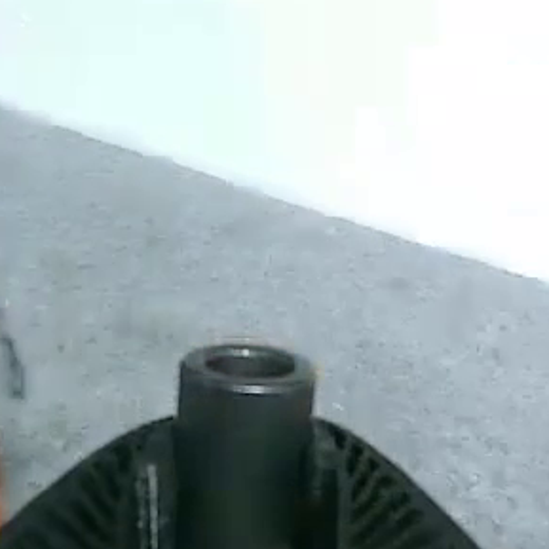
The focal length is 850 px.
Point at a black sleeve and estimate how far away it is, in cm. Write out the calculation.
Location: (240, 489)
Opposite edges: (162, 482), (310, 492)
Size in the image = sqrt((310 - 162)^2 + (492 - 482)^2) = 148 px
Actual size: about 2.1 cm
Distance = focal length * actual size / size in the image = 850 * 2.1 / 148 = 12.1 cm
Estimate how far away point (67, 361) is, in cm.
38.0
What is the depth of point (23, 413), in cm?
34.6
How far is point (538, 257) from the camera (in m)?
0.486
